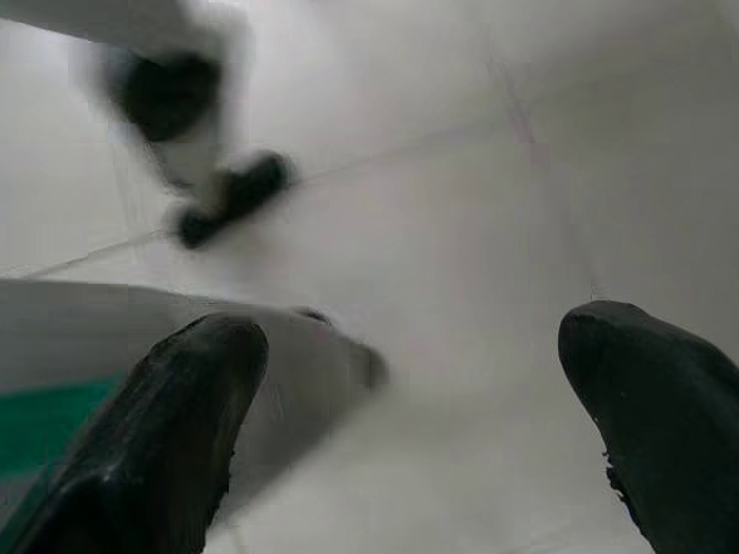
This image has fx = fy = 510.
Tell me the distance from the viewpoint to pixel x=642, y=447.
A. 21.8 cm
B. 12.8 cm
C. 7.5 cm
C
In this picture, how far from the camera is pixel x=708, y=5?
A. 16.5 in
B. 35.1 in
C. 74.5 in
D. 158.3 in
B
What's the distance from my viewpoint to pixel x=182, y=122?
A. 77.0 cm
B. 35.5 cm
B
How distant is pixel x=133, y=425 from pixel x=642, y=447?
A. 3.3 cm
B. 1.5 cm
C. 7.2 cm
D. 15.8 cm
C
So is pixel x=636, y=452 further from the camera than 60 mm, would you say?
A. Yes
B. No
A
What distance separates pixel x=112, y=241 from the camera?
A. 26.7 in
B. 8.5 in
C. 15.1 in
A
